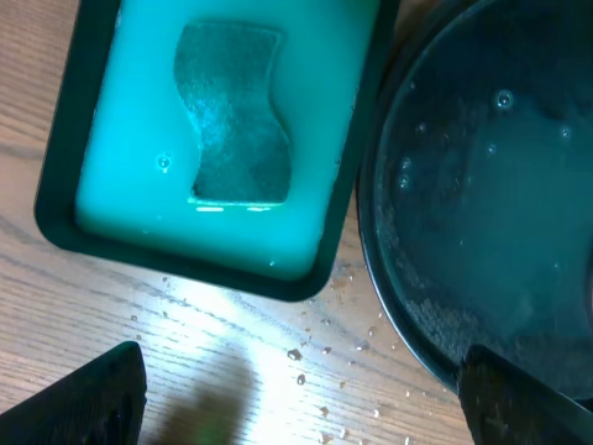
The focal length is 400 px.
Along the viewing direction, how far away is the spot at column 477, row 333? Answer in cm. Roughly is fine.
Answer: I'd say 31 centimetres.
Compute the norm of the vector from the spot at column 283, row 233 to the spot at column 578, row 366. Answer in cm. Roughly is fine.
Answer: Around 26 centimetres.
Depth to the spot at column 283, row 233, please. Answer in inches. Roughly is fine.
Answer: Estimated at 11 inches.
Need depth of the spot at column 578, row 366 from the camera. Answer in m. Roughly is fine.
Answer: Approximately 0.32 metres.
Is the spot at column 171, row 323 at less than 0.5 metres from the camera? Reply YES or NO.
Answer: YES.
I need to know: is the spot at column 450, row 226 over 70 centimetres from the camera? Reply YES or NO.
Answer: NO.
